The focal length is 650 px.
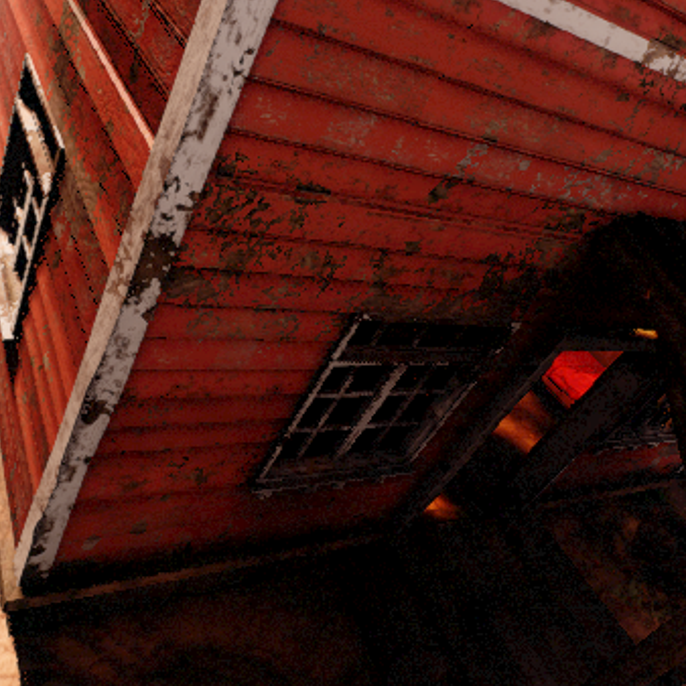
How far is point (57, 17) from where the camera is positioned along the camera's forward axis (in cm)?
364

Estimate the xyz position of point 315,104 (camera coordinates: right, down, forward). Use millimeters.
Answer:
(-117, -949, 2508)

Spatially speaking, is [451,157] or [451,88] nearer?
[451,88]

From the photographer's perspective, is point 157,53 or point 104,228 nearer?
point 157,53

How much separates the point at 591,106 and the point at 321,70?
1.57 m

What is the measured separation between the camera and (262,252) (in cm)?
293

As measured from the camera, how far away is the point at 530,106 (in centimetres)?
310

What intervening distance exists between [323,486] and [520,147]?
277 cm

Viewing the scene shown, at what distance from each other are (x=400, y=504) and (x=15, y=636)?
10.4 feet

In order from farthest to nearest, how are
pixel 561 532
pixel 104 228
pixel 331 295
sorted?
1. pixel 561 532
2. pixel 331 295
3. pixel 104 228

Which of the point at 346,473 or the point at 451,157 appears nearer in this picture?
the point at 451,157

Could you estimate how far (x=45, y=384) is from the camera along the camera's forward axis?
11.9ft

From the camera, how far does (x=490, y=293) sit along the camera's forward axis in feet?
13.5

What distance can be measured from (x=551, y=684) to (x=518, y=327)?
2936mm

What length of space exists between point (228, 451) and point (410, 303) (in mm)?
1415

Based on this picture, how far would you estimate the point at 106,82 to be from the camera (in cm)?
292

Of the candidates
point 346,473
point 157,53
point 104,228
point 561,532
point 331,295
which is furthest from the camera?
point 561,532

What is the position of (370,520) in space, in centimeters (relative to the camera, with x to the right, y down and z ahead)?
(18, 148, 577)

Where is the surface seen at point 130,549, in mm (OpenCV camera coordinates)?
(-1417, 1344, 4241)

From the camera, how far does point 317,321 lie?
349 centimetres

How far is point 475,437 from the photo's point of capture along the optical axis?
5294 millimetres

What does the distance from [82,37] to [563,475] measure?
6.17 metres

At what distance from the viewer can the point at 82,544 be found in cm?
396
